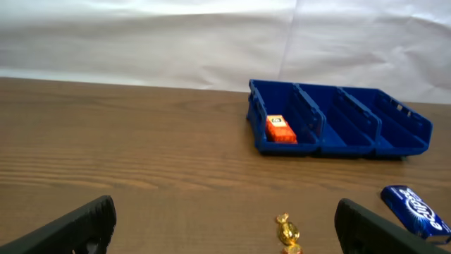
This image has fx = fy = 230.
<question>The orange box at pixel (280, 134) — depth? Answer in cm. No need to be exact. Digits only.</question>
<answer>38</answer>
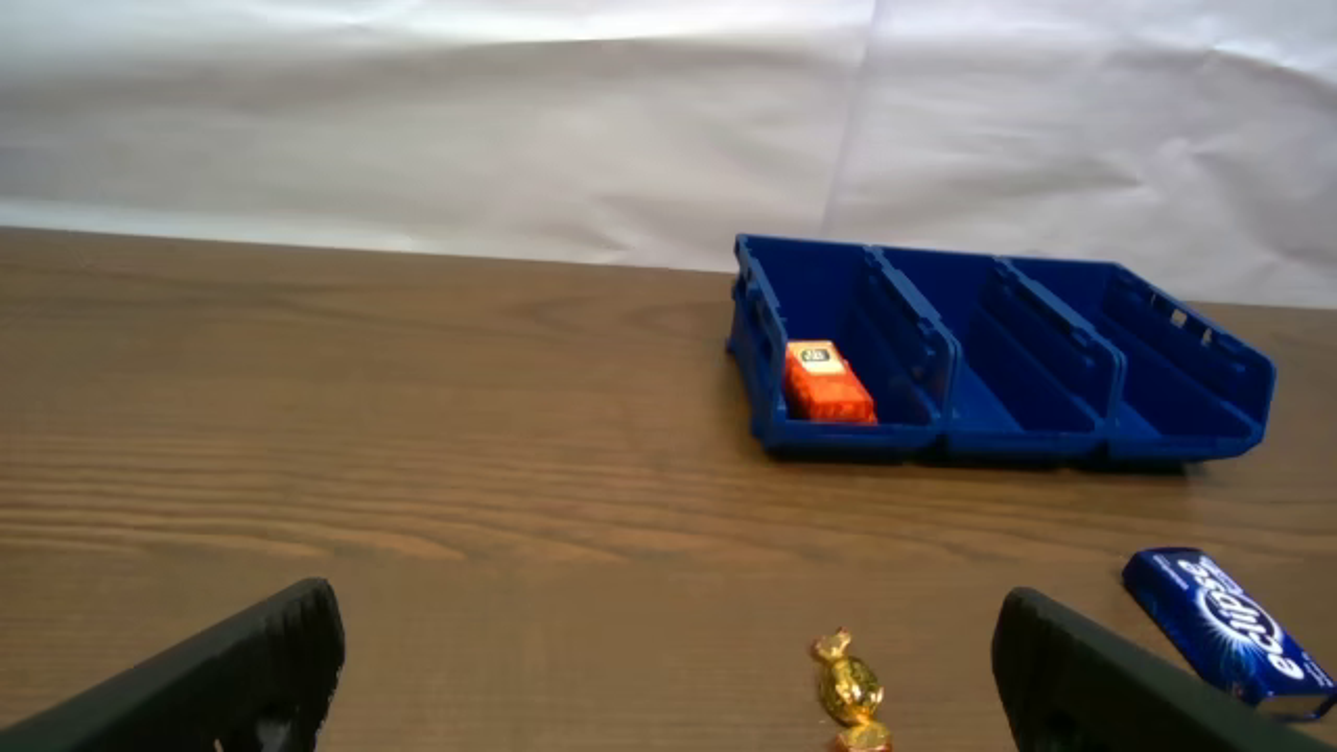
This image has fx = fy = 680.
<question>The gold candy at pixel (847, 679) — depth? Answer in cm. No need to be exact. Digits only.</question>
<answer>27</answer>
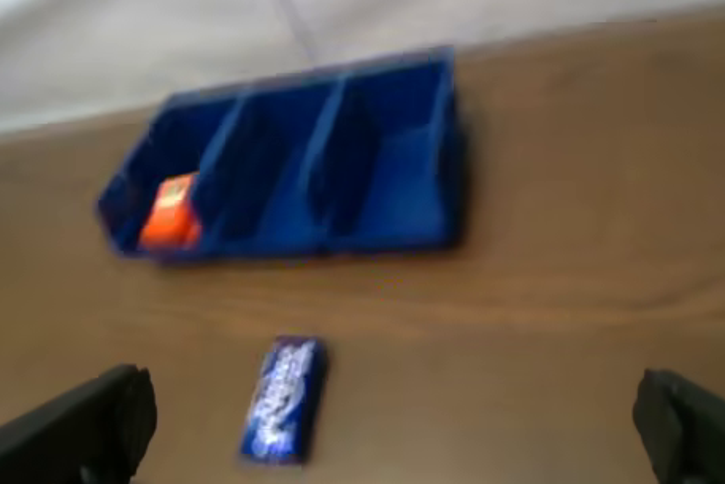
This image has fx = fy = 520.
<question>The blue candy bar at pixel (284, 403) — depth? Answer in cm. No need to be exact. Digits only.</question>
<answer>32</answer>
